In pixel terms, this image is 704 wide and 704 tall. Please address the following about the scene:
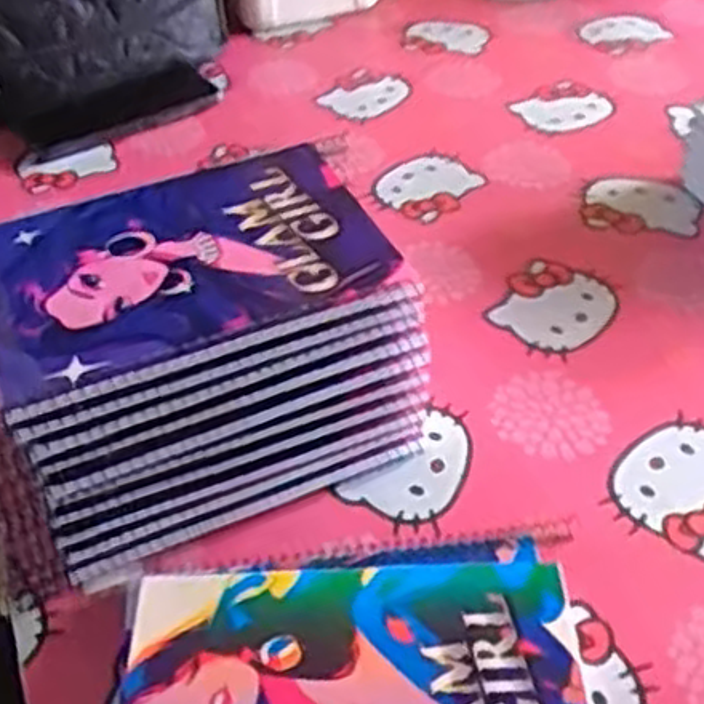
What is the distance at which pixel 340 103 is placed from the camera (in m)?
0.881

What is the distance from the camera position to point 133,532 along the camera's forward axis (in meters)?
0.518

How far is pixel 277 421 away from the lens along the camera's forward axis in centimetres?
51.4

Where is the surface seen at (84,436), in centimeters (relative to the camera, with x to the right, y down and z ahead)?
(-12.0, 3.8, 46.8)

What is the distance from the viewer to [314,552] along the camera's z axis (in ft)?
1.705

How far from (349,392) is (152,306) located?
10.7 centimetres

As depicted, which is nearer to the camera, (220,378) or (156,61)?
(220,378)

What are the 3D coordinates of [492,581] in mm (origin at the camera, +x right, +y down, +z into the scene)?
(65, 106, 493)

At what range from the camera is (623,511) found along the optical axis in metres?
0.537

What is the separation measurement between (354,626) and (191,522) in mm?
104

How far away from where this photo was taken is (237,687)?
1.518ft

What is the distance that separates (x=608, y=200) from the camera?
74.1cm

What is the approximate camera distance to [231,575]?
1.662ft

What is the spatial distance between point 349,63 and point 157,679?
0.609m

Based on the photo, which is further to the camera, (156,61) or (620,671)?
(156,61)

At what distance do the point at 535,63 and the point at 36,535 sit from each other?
632mm

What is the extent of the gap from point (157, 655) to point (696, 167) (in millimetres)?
493

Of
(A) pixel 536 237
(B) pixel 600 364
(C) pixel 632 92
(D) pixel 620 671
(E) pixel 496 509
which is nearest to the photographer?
(D) pixel 620 671

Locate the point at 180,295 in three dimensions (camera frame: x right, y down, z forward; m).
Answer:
(-0.082, -0.027, 0.496)

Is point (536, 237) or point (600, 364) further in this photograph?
point (536, 237)

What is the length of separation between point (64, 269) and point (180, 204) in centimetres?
7.4

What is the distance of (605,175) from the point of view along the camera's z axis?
0.763m

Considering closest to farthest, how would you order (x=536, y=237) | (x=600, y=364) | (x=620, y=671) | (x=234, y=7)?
(x=620, y=671)
(x=600, y=364)
(x=536, y=237)
(x=234, y=7)
